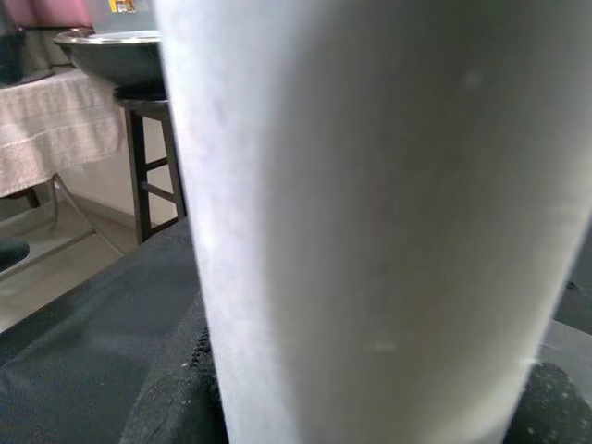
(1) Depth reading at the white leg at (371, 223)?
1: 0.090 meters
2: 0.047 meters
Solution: 2
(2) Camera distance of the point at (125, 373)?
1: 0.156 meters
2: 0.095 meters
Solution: 1
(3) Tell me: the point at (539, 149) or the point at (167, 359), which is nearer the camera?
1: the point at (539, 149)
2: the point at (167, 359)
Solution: 1
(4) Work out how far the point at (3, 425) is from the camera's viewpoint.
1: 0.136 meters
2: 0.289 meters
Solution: 1
